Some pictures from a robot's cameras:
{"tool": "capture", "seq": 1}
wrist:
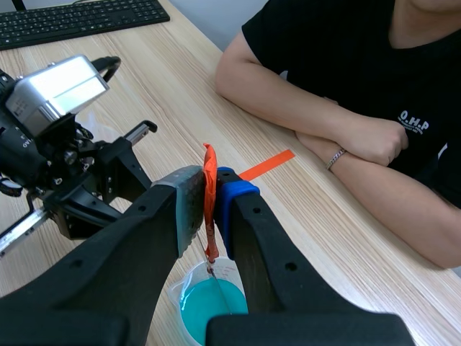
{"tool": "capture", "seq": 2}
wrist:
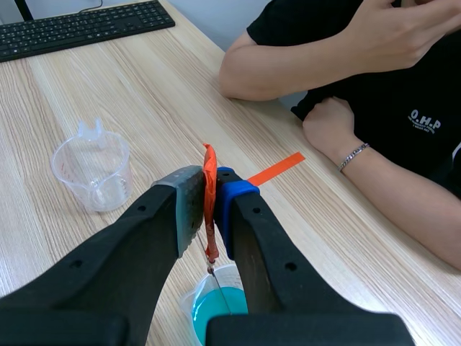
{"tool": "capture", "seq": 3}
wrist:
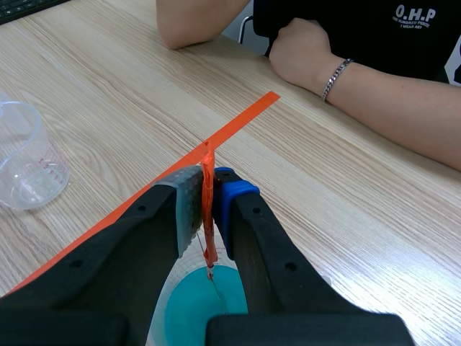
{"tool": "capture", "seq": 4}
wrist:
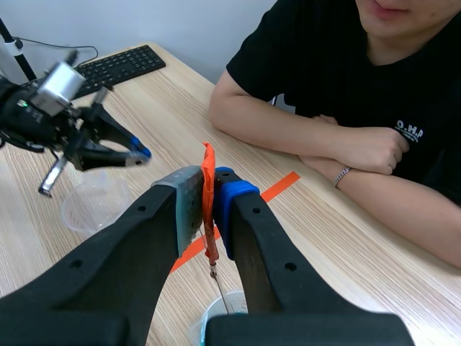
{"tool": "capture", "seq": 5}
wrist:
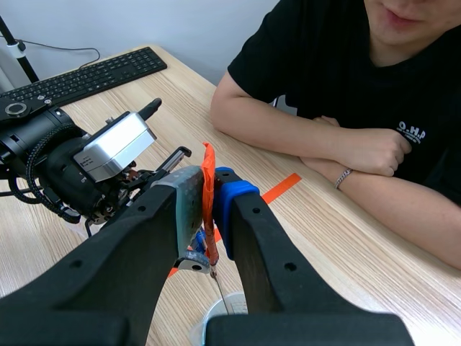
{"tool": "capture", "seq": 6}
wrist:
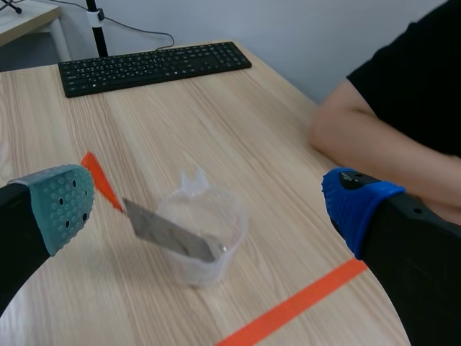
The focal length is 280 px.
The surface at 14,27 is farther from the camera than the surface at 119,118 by 19.9 centimeters.
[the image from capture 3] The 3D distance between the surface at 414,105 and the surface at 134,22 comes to 50.2 centimeters.
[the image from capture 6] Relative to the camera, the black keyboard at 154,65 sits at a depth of 63.2 centimeters.
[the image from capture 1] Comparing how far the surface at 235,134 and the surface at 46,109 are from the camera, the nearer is the surface at 46,109.
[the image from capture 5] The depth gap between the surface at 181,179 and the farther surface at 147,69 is 65.1 centimeters.
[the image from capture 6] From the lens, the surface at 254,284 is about 33.4 centimeters away.
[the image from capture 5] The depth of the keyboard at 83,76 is 73.1 centimeters.
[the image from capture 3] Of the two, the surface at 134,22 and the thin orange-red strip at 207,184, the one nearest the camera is the thin orange-red strip at 207,184.
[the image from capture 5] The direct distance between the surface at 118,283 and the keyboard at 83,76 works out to 80.7 centimeters.
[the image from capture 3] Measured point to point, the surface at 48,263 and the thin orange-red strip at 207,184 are 25.5 centimeters apart.
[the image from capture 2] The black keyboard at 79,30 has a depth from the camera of 65.2 centimeters.
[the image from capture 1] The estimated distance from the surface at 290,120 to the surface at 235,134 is 10.4 centimeters.
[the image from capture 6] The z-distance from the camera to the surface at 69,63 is 59.2 centimeters.
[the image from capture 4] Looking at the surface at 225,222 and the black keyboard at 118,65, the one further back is the black keyboard at 118,65.
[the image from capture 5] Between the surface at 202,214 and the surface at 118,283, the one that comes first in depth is the surface at 118,283.
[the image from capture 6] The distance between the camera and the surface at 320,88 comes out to 84.0 centimeters.
